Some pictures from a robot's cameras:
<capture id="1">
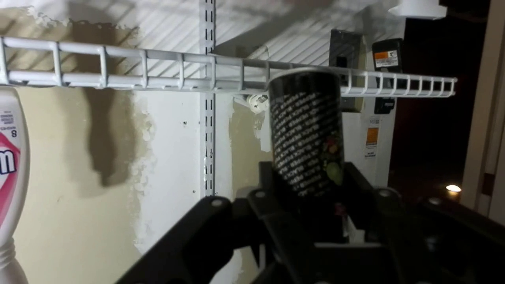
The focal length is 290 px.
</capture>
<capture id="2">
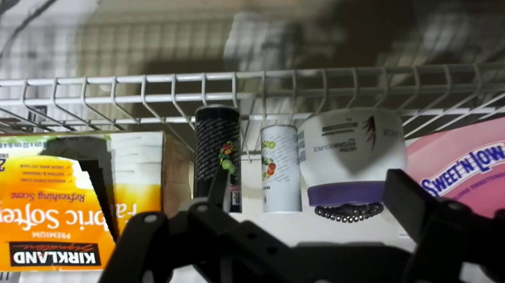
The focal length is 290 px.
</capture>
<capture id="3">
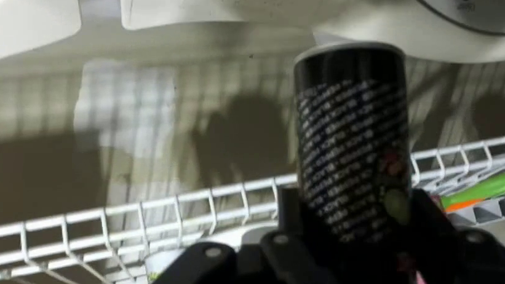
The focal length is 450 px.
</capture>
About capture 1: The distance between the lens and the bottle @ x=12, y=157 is 0.232 m.
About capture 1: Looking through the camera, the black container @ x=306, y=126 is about 0.143 m away.
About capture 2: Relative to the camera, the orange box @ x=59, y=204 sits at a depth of 0.240 m.
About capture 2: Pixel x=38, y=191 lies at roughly 0.240 m from the camera.
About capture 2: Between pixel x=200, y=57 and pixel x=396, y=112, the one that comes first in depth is pixel x=396, y=112.
